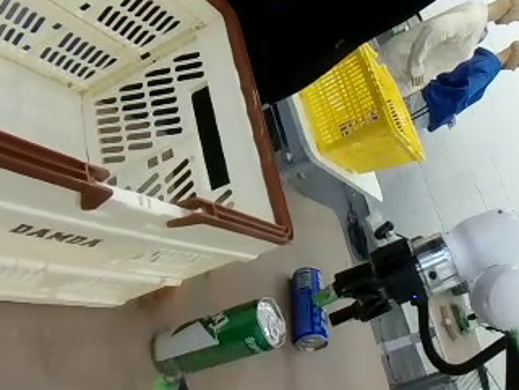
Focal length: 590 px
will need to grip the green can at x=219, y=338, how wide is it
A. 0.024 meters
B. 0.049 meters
B.
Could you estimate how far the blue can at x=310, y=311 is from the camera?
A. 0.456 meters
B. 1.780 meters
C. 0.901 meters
C.
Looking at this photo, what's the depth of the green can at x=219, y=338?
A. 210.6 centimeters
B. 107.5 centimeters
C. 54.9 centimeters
C.
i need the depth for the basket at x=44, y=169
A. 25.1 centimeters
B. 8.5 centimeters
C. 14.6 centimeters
A.
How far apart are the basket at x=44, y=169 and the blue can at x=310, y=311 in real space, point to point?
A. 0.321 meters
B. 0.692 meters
B.
